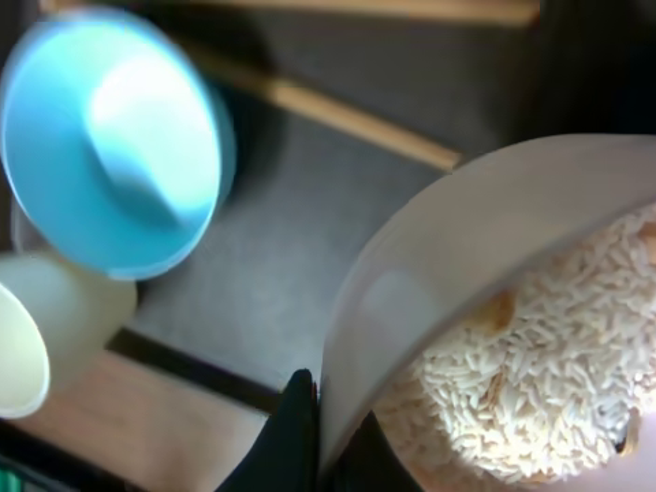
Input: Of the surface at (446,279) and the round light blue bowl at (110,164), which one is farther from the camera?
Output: The round light blue bowl at (110,164)
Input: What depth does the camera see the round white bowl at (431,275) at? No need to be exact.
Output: 7 centimeters
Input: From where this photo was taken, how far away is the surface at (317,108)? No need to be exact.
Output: 22 centimeters
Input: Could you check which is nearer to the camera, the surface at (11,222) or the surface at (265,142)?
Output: The surface at (265,142)
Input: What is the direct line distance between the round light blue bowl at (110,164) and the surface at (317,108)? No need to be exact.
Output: 13 centimeters
